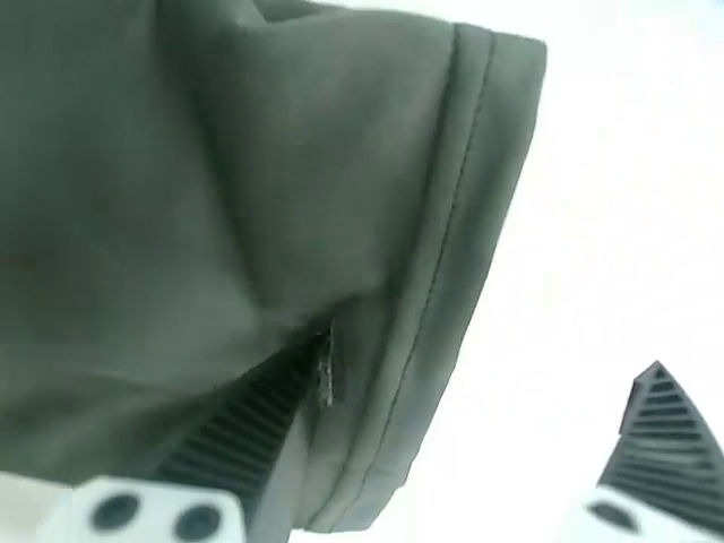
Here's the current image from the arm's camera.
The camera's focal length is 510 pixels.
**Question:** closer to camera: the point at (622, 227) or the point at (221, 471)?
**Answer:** the point at (221, 471)

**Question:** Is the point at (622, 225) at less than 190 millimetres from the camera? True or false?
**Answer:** true

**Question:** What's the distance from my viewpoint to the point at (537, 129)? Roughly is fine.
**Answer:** 134 millimetres

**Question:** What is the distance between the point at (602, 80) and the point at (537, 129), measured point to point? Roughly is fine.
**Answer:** 19 millimetres

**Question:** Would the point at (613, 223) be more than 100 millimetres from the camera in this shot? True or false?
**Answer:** true

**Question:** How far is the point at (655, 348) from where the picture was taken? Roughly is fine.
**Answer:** 158 millimetres

